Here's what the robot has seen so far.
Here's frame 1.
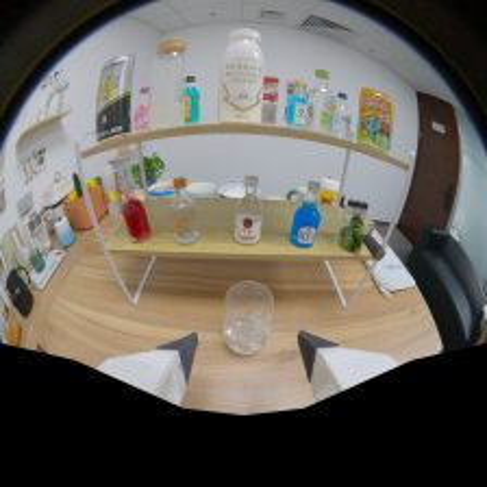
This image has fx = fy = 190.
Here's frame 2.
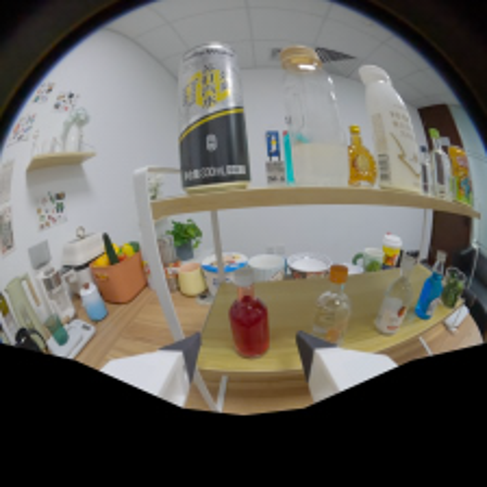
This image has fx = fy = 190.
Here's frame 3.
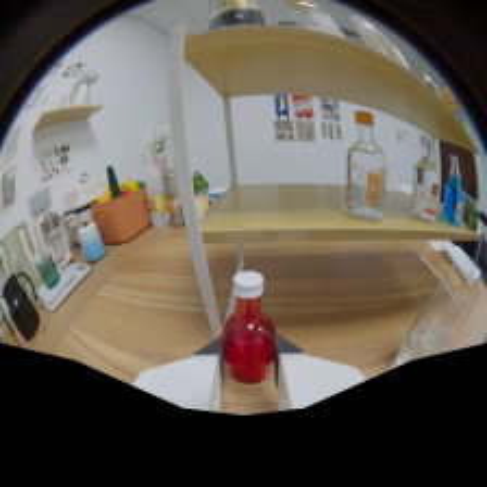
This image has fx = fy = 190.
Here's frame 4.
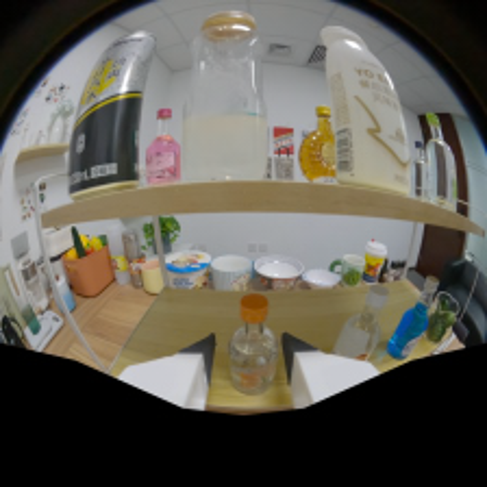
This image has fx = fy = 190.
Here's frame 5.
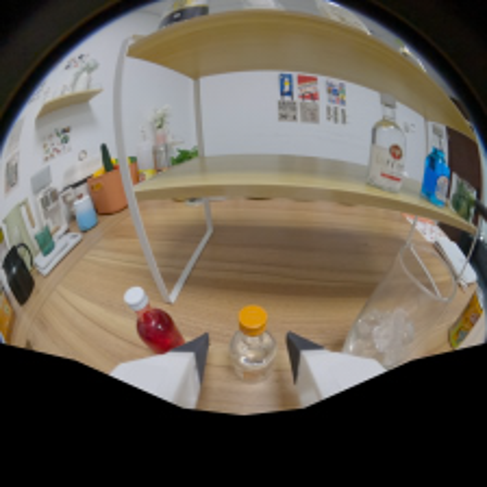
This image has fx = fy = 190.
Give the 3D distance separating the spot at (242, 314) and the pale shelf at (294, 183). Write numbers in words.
Ninety-eight millimetres

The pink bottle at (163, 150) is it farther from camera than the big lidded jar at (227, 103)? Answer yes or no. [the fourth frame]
Yes

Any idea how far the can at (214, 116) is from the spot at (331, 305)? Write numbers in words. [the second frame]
One hundred eighty-two millimetres

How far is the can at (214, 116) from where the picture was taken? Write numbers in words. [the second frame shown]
One hundred seven millimetres

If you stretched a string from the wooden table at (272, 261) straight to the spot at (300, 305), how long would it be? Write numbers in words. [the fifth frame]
Ninety-seven millimetres

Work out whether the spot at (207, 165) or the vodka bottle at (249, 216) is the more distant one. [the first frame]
The spot at (207, 165)

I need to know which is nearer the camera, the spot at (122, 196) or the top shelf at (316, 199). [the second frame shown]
The top shelf at (316, 199)

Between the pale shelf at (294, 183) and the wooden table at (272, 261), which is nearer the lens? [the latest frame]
The pale shelf

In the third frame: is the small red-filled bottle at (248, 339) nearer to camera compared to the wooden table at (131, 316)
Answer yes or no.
Yes

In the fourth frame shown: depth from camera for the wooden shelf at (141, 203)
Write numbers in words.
Sixty-three millimetres

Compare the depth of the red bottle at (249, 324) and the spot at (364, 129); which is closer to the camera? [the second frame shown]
The red bottle at (249, 324)

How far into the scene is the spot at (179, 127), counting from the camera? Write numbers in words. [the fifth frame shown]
One thousand four hundred ninety-eight millimetres

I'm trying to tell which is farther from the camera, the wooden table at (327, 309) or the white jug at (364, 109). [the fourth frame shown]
The wooden table

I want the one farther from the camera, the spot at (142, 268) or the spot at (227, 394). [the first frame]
The spot at (142, 268)

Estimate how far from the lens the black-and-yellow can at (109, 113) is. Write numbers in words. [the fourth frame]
Sixty-six millimetres

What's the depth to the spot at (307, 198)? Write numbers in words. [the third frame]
Two hundred six millimetres

